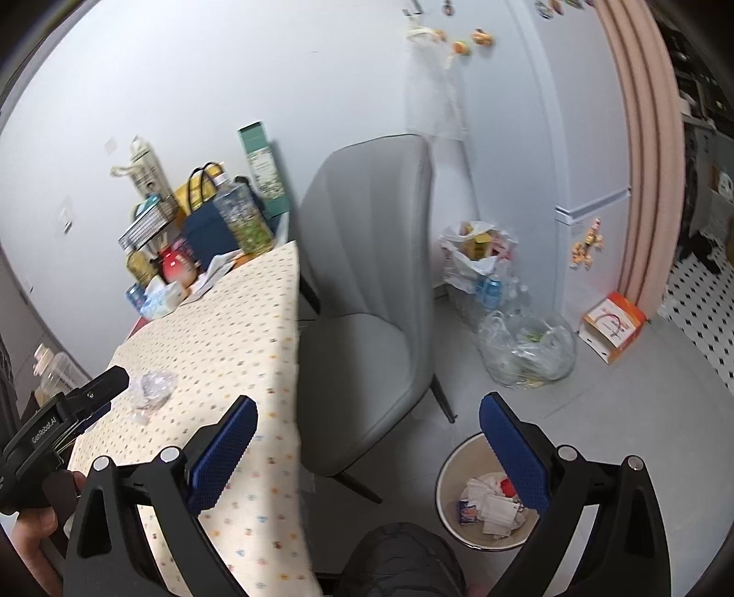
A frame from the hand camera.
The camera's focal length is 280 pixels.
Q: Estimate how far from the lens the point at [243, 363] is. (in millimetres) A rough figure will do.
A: 355 mm
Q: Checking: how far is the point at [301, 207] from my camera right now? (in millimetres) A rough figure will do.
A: 752 mm
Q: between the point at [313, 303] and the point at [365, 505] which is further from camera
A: the point at [313, 303]
